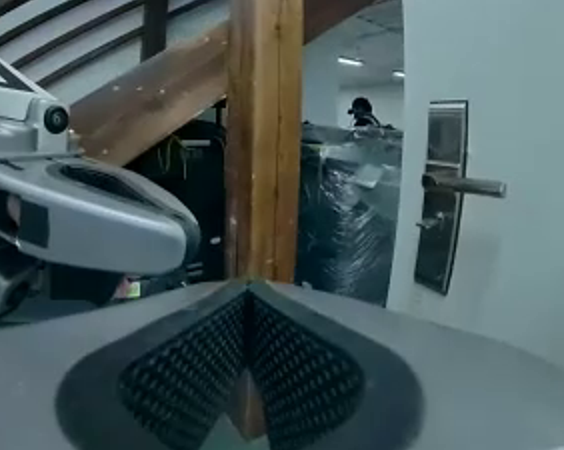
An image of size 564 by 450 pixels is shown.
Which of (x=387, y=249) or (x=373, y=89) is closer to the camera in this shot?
(x=387, y=249)

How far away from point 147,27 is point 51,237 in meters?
2.192

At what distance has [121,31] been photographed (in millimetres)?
1586

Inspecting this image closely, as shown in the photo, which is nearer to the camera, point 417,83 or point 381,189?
point 417,83

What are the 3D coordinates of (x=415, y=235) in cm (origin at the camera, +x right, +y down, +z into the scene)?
(25.3, 2.7, 57.2)

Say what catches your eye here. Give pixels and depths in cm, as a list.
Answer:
- wooden post (267,31): 63.9 cm

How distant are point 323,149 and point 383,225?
42.5 cm

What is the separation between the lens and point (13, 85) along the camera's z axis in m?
0.129

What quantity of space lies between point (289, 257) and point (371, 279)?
63.2 cm

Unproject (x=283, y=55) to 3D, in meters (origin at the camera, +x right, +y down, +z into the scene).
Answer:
(0.007, -0.428, 0.685)

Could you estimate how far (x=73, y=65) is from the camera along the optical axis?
150.7cm

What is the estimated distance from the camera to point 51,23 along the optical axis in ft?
4.282

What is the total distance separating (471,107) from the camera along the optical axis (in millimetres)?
422

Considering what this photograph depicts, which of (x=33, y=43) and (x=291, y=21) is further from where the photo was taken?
(x=33, y=43)

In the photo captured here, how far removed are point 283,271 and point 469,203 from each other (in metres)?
0.551

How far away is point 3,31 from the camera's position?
3.773 feet

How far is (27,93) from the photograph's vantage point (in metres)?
0.136

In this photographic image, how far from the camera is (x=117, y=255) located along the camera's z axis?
11.4cm
